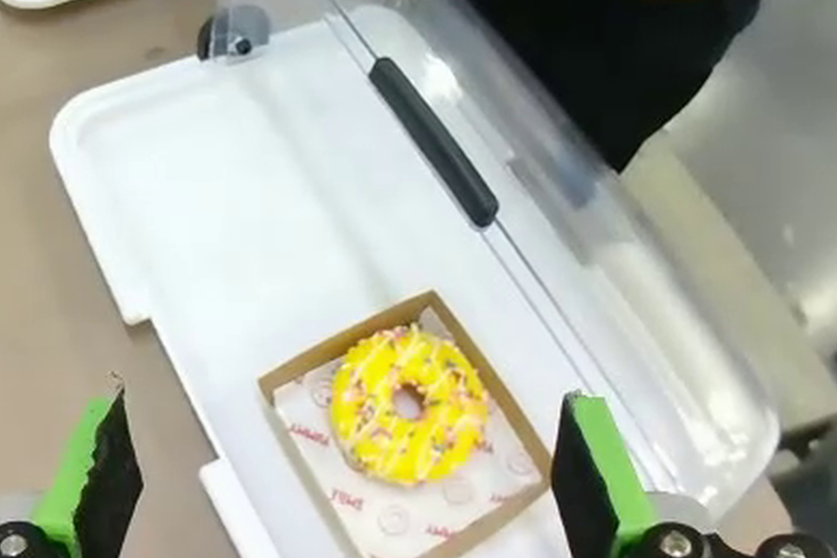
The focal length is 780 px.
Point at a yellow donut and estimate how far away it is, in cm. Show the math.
Location: (398, 449)
Endpoints: (389, 330), (426, 480)
Apparent size = √((426 - 389)² + (480 - 330)²) = 154 px
Physical size ≈ 9.2 cm
Distance from the camera = focal length × physical size / apparent size = 780 × 9.2 / 154 = 46.6 cm
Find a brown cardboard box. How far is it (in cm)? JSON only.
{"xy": [320, 473], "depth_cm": 43.3}
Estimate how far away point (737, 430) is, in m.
0.321
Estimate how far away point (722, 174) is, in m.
1.859
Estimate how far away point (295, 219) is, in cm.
52.7
